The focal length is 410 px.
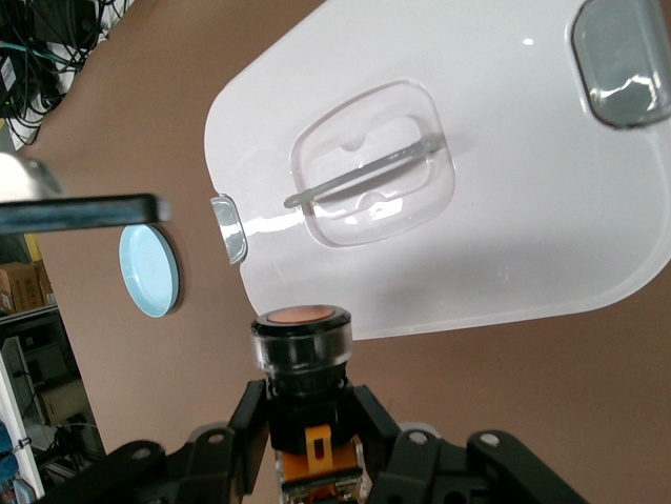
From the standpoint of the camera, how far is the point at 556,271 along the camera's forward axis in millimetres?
224

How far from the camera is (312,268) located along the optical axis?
1.086 ft

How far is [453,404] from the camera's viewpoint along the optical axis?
452 millimetres

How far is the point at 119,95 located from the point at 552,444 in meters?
0.848

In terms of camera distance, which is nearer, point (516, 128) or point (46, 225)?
point (46, 225)

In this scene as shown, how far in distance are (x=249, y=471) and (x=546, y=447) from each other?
0.382 meters

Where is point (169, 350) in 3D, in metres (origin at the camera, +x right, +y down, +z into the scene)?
(-0.335, 0.200, 0.821)

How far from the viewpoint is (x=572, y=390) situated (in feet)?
1.226

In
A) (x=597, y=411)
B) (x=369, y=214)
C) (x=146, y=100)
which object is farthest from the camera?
(x=146, y=100)

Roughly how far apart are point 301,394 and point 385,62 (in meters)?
0.215

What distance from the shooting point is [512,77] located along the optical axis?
0.714 feet

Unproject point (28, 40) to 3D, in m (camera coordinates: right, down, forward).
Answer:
(-0.629, -0.434, 0.837)

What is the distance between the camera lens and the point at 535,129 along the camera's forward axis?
0.216 meters

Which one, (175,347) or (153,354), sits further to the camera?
(153,354)

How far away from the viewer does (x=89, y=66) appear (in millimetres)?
788

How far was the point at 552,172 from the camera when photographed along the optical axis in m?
0.215

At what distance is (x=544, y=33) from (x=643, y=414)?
12.84 inches

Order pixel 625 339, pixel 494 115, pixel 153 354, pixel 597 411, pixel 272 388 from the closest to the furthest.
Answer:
1. pixel 272 388
2. pixel 494 115
3. pixel 625 339
4. pixel 597 411
5. pixel 153 354

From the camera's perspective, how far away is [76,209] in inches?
7.04

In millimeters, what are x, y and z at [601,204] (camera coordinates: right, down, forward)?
(135, -24, 205)

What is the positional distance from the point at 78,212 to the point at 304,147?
175 millimetres

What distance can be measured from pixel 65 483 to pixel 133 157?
765 millimetres

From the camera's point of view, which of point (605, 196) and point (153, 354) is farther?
point (153, 354)
